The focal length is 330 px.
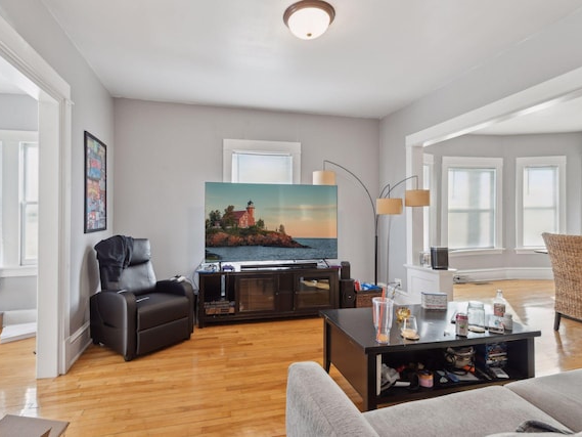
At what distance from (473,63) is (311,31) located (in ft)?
5.89

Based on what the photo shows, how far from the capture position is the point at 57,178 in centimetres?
240

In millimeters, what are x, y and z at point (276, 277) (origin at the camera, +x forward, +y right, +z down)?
(3873, -171, 694)

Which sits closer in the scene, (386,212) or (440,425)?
(440,425)

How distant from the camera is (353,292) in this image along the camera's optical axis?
412 cm

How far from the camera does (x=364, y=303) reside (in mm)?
4177

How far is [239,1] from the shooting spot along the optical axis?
219cm

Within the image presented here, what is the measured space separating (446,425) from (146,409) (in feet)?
5.68

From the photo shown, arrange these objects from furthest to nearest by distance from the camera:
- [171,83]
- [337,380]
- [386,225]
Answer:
[386,225], [171,83], [337,380]

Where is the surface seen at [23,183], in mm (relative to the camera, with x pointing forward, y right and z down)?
(3556, -2954, -383)

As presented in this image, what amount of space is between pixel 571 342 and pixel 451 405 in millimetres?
2752

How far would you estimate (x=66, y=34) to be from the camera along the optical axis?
100 inches

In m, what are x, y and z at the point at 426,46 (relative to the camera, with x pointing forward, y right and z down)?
(2.82, 1.13, -1.44)

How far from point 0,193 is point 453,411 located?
4.44 metres

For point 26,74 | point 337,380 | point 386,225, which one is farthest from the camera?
point 386,225

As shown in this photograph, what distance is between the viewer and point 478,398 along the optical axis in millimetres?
1390

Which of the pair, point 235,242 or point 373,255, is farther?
point 373,255

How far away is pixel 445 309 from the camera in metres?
2.53

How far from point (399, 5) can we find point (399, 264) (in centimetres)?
311

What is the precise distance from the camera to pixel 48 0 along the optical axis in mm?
2149

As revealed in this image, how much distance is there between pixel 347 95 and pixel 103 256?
3.14m

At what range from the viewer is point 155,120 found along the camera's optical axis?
4068 millimetres

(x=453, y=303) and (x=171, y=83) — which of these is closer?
(x=453, y=303)
